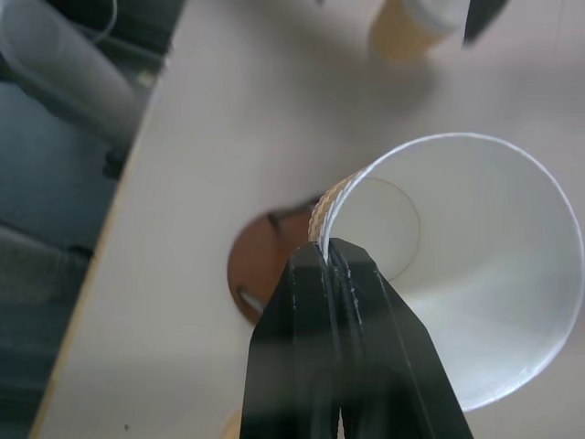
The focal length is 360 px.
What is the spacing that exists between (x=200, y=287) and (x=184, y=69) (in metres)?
0.182

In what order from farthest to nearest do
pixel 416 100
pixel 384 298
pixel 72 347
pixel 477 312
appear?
pixel 416 100 > pixel 72 347 > pixel 477 312 > pixel 384 298

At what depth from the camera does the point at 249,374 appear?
0.197 feet

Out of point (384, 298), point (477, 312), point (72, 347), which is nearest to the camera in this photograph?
point (384, 298)

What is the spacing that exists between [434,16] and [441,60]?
9.9cm

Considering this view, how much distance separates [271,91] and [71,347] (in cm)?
25.7

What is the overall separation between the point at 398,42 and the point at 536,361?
0.986ft

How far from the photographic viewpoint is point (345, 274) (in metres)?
0.073

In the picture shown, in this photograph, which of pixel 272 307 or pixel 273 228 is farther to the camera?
pixel 273 228

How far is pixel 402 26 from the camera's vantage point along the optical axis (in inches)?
11.77

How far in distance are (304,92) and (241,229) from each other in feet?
0.449

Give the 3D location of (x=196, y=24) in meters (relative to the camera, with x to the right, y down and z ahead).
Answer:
(-0.079, -0.169, 0.310)

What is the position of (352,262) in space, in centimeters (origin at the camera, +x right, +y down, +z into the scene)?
(1.4, 0.9, 7.6)

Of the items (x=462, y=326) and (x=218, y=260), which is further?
(x=218, y=260)

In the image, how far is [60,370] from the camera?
257 millimetres

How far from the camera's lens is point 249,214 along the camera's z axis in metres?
0.302

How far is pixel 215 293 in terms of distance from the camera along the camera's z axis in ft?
0.941

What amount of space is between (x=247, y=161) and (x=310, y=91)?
0.090m

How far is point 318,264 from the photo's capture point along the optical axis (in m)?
0.077

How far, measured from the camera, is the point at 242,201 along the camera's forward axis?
0.301 meters

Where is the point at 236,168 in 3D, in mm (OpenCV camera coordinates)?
(-43, -42, 303)

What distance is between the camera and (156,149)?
28.9cm

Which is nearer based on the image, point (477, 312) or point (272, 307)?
point (272, 307)
